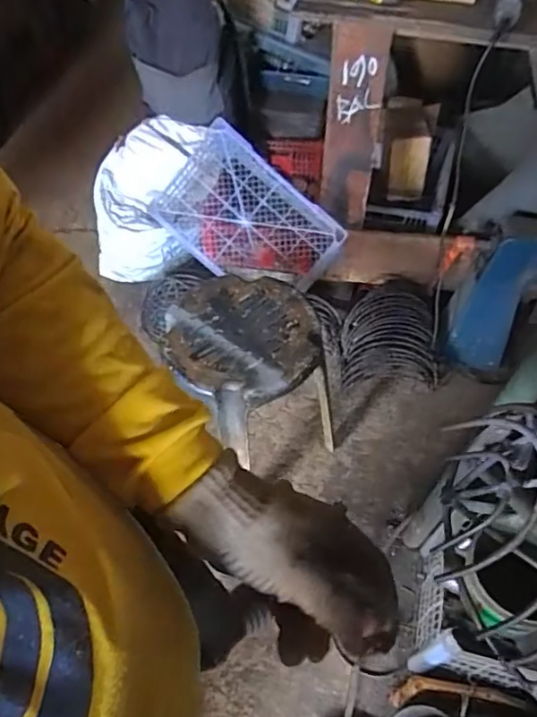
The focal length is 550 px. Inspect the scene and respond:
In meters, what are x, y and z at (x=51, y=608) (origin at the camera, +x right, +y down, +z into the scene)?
(-0.091, 0.106, 0.219)

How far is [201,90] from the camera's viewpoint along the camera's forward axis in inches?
62.43

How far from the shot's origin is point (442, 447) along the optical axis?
140.4 cm

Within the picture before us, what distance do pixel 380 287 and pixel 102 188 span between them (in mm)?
844

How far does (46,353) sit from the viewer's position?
1.031 feet

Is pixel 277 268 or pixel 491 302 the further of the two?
pixel 277 268

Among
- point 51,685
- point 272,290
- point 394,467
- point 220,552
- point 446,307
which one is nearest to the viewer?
point 51,685

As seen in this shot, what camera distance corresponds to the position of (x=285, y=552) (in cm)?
29.5

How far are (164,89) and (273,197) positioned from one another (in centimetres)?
52.6

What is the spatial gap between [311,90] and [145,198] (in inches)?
25.40

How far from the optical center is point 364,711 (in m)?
1.040

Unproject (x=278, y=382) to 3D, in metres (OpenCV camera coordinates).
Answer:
(0.019, 0.054, 1.046)

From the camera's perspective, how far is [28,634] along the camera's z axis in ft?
0.694

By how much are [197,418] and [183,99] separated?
149.8 cm

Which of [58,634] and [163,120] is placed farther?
[163,120]

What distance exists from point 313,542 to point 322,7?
1225mm

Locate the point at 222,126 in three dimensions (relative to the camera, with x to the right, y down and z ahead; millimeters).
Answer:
(-110, -534, 1389)

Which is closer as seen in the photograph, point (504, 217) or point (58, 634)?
point (58, 634)

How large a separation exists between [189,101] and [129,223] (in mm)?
365

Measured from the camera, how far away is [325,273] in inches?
66.49

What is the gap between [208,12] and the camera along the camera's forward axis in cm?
147.0

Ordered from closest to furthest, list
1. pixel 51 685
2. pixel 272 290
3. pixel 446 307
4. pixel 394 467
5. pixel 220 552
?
pixel 51 685, pixel 220 552, pixel 272 290, pixel 394 467, pixel 446 307

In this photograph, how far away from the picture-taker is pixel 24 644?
21.0 centimetres
